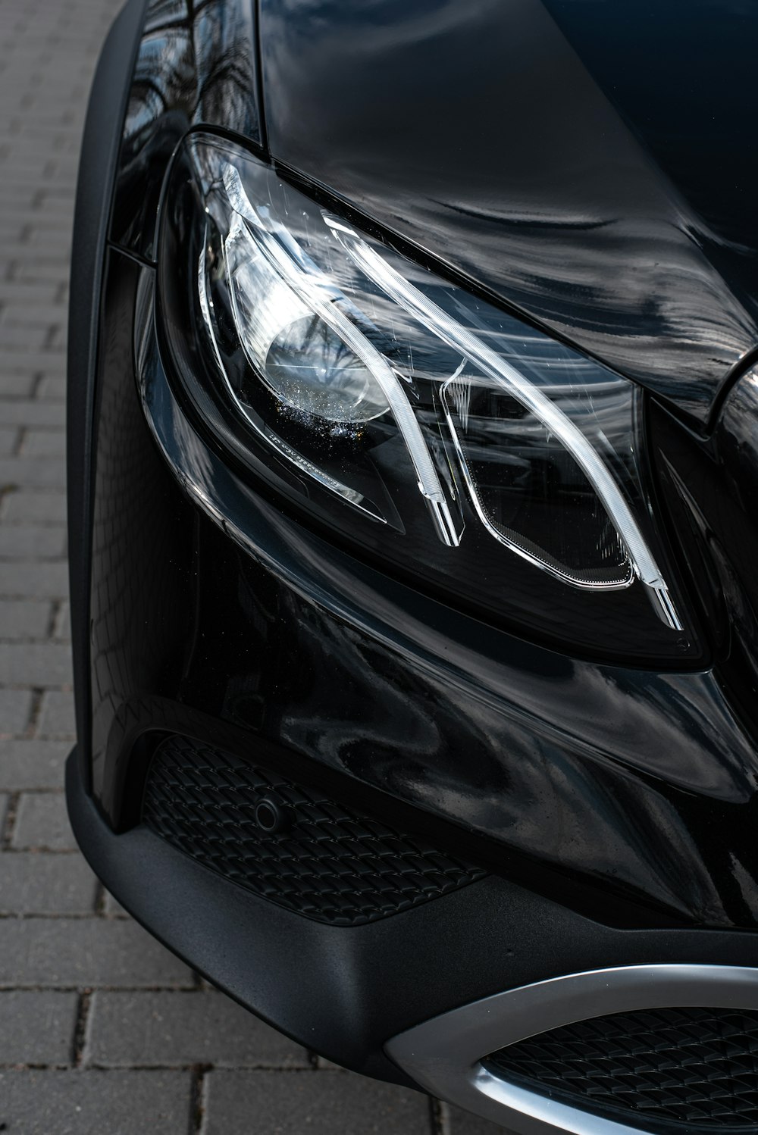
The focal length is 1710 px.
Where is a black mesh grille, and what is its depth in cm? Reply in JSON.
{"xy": [305, 852], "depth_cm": 130.6}
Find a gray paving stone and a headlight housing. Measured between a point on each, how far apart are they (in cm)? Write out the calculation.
Gray paving stone: at (185, 1033), depth ~ 160.1 cm
Headlight housing: at (413, 411), depth ~ 121.2 cm
Offset across the image ~ 58.5 cm
Depth offset = 160.1 - 121.2 = 38.9 cm
Distance = sqrt(offset across the image**2 + depth offset**2) = sqrt(58.5**2 + 38.9**2) = 70.3 cm
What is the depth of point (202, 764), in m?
1.347
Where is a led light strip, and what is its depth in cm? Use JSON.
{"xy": [527, 401], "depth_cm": 119.3}
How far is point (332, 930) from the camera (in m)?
1.301
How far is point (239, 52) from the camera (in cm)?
137.1
